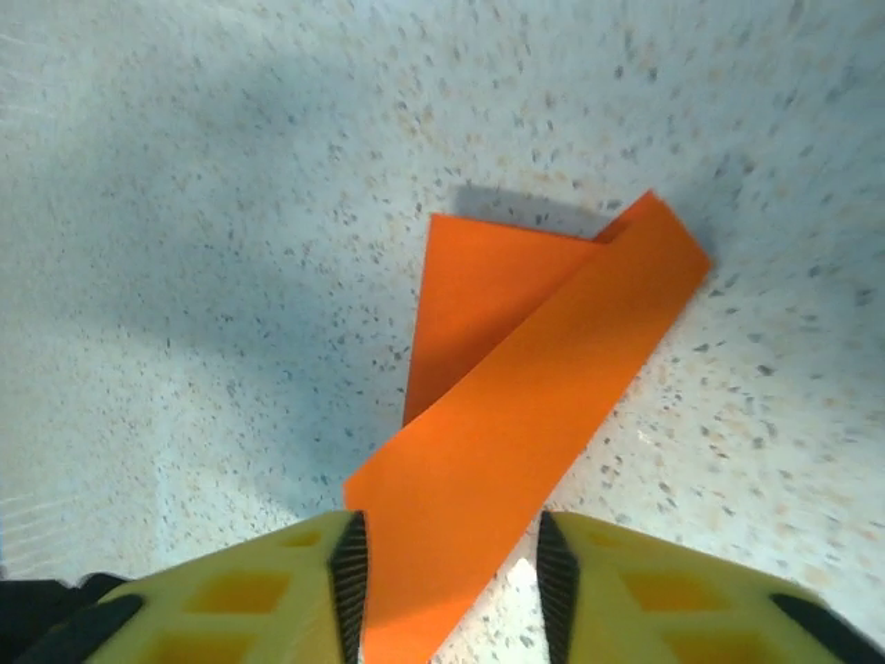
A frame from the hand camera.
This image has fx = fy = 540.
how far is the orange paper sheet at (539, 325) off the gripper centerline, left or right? 0.022 meters right
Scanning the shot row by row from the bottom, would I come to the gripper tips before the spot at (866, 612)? no
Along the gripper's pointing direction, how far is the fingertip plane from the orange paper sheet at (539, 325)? approx. 0.054 meters
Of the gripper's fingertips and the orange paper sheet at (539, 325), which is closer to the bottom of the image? the gripper's fingertips
